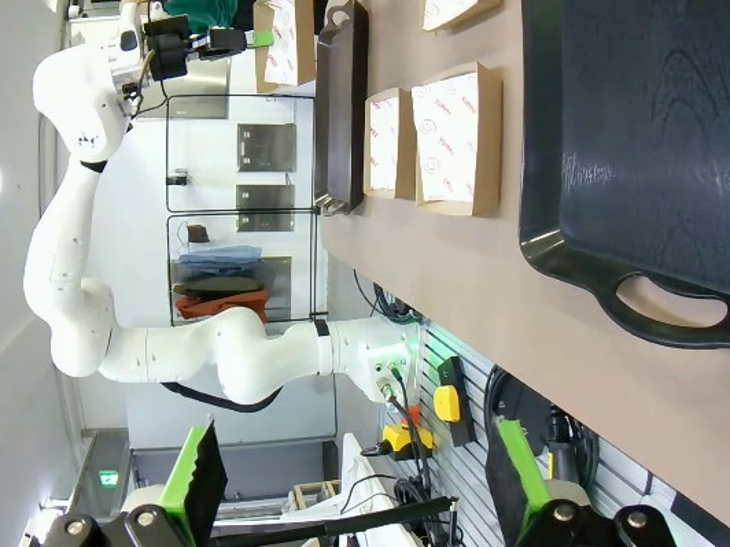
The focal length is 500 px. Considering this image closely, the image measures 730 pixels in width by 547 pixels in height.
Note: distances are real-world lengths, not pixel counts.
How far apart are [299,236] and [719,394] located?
14.011 ft

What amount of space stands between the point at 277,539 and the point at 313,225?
3.931 meters

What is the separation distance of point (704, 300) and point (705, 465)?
0.316 ft

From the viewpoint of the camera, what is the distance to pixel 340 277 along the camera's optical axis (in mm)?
4152

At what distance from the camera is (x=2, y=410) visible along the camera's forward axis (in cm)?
250.5

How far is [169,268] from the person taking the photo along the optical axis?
13.491ft

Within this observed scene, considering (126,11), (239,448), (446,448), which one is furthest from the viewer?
(239,448)

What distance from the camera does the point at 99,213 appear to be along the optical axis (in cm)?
385.8

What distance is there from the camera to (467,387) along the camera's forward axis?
80.8 centimetres

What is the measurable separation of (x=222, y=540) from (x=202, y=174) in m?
3.890

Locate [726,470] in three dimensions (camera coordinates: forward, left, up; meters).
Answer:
(0.212, -0.205, -0.108)

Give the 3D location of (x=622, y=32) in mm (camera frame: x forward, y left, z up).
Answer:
(275, -172, 162)

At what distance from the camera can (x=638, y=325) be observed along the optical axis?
0.249m

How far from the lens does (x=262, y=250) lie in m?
4.339

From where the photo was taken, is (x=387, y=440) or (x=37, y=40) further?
(x=37, y=40)

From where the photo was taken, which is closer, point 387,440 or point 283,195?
point 387,440

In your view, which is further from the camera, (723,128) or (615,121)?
(615,121)

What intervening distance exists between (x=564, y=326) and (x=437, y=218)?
0.248m

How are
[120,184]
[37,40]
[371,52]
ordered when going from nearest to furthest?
[371,52]
[37,40]
[120,184]

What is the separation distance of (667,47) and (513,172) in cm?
19.5

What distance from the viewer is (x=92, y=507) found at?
11.701ft

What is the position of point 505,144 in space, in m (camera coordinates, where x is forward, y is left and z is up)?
(0.431, -0.128, 0.118)

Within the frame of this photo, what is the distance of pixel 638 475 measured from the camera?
0.430 meters
